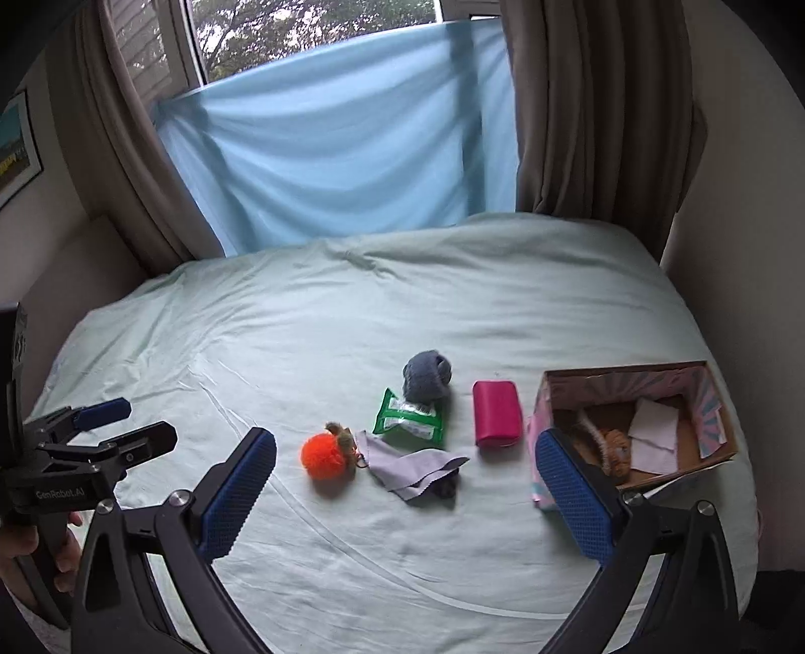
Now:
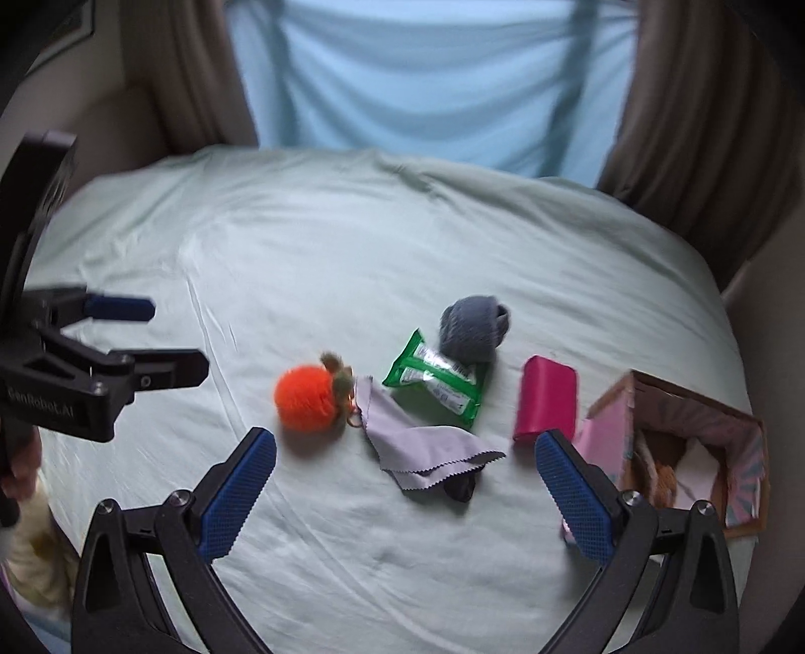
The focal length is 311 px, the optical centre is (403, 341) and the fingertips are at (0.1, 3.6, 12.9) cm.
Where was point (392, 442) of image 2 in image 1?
[389, 470]
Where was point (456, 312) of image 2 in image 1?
[409, 369]
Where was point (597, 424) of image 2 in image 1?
[537, 417]
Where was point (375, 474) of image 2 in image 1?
[383, 495]
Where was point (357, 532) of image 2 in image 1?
[381, 538]
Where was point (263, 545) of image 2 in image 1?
[319, 565]
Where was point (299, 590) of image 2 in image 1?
[352, 590]
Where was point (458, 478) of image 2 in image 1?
[439, 482]
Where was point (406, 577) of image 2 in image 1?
[424, 562]
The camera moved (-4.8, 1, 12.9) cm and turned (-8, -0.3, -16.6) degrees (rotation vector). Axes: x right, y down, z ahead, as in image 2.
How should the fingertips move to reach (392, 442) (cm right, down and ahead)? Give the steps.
Same point in image 1: (389, 470)
Lens distortion: too large to triangulate
Depth by eye ≈ 28.3 cm
Right of the camera ≈ -1.1 cm
Down from the camera ≈ 9.6 cm
Offset = (right, down, depth) − fingertips = (-1.1, 9.6, 28.3) − (0.1, 3.6, 12.9) = (-1.2, 6.0, 15.4) cm
Between the fingers? no
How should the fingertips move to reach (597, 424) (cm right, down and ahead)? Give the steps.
Same point in image 1: (537, 417)
Lens distortion: too large to triangulate
Depth by eye ≈ 27.8 cm
Right of the camera ≈ 20.9 cm
Down from the camera ≈ 9.0 cm
Offset = (right, down, depth) − fingertips = (20.9, 9.0, 27.8) − (0.1, 3.6, 12.9) = (20.8, 5.4, 14.9) cm
Between the fingers? no
